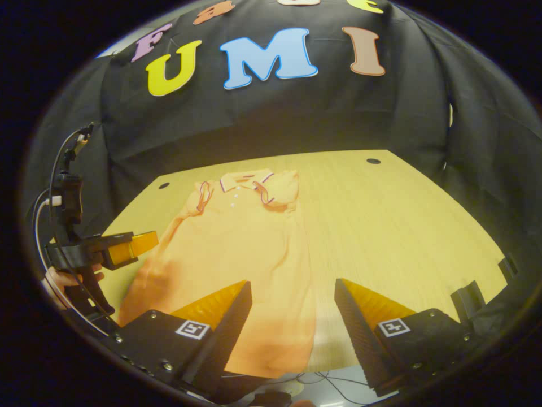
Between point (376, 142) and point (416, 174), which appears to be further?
point (376, 142)

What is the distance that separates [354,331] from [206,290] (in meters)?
0.248

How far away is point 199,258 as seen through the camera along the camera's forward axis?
0.314 meters

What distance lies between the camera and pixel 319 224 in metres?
0.347

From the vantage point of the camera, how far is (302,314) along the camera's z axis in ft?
0.656

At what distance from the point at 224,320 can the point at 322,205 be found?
35.4 cm

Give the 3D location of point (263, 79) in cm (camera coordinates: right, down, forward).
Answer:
(-4.6, -51.3, 51.2)

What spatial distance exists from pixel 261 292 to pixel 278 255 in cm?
8.1

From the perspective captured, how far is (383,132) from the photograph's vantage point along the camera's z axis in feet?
1.969

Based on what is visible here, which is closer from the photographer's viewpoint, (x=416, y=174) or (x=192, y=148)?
(x=416, y=174)

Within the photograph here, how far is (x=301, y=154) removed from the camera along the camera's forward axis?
0.696 m

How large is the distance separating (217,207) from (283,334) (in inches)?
14.31

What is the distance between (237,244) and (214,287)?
10.6 cm

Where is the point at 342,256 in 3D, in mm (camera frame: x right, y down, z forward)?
(118, 100, 272)

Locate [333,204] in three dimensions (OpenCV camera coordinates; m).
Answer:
(0.143, 0.002, 0.393)

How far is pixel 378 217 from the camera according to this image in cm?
33.0

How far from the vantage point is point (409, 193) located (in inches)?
14.68

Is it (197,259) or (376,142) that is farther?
(376,142)

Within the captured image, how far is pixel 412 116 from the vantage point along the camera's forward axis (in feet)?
1.580

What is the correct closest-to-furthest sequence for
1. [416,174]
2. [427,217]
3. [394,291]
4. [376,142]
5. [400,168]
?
[394,291]
[427,217]
[416,174]
[400,168]
[376,142]

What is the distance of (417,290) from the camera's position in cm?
17.5

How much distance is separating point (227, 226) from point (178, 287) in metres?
0.180

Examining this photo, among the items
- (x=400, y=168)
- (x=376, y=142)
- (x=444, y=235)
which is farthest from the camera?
(x=376, y=142)
